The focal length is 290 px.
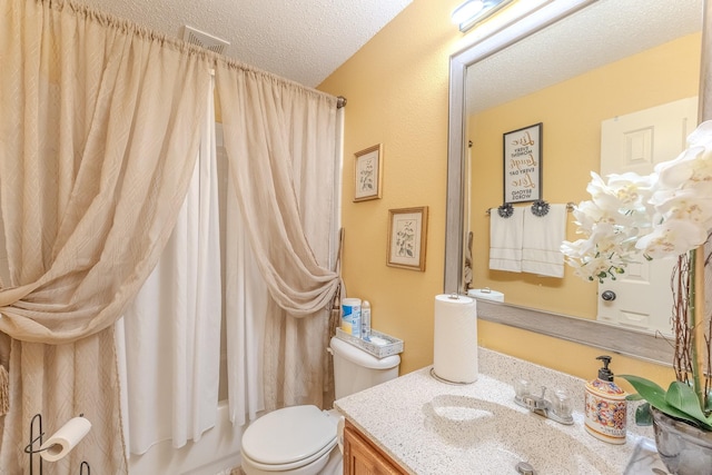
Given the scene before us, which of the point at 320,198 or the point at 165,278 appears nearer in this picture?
the point at 165,278

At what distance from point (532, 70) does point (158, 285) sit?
1.74 meters

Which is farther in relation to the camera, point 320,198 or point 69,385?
point 320,198

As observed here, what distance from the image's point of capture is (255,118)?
57.9 inches

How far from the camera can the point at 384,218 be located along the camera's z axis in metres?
1.47

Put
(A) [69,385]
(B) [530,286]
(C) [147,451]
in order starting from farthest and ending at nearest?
(C) [147,451], (A) [69,385], (B) [530,286]

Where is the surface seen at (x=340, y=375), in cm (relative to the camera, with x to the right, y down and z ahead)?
(-8, 70, 145)

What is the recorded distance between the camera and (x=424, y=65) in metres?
1.28

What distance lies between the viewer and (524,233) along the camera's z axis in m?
0.95

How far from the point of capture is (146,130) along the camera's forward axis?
3.91ft

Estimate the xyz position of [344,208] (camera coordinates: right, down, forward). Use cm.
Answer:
(-7, -18, 178)

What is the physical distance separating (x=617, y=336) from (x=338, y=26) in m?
1.69

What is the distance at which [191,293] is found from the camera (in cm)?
138

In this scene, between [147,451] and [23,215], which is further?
[147,451]

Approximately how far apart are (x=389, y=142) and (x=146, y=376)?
1581 mm

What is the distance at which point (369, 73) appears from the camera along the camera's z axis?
5.18 feet

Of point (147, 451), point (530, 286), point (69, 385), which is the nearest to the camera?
point (530, 286)

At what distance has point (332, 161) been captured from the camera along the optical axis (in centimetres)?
177

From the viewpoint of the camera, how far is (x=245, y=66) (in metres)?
1.45

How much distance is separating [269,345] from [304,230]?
655mm

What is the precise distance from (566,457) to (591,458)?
53mm

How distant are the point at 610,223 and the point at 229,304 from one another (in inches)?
60.5

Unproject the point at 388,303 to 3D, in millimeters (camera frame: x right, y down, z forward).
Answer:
(163, 326, 1427)
